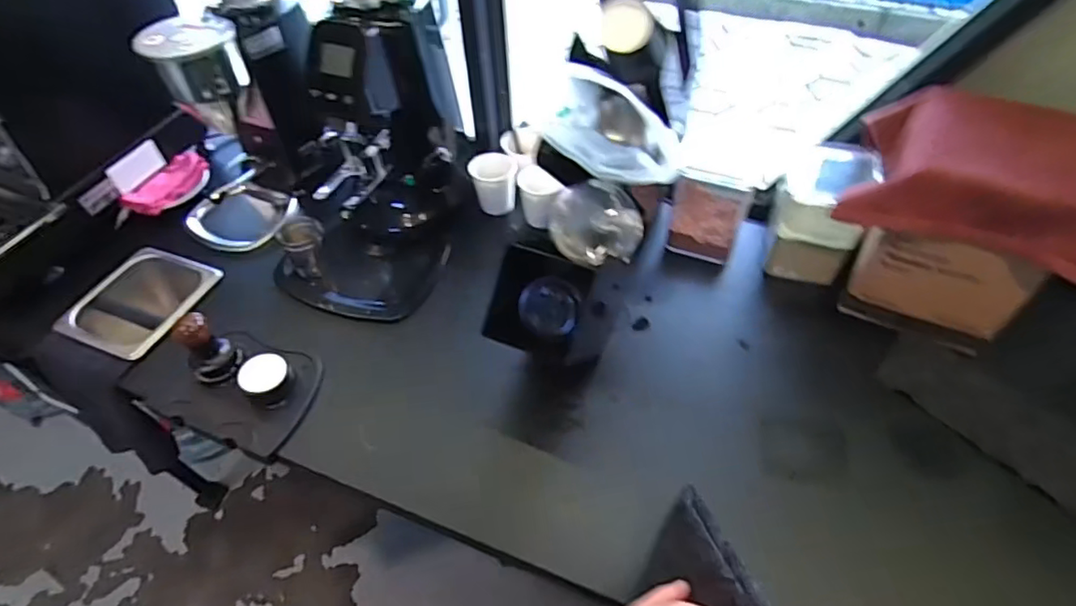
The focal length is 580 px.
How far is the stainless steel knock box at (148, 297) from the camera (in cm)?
89.6
